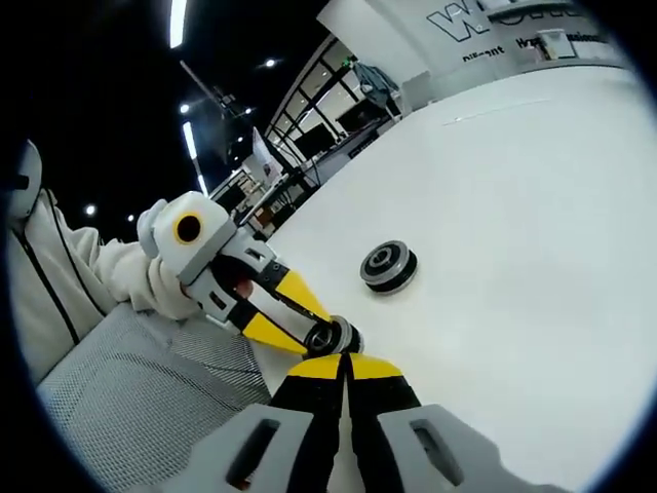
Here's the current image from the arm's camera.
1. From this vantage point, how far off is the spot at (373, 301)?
16.4 cm.
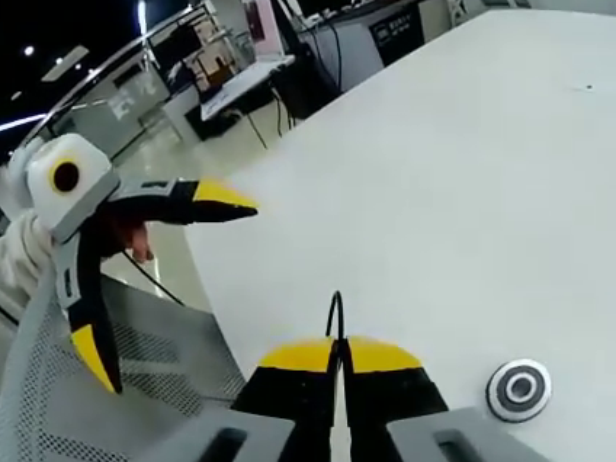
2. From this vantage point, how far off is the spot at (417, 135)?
39.6 cm.
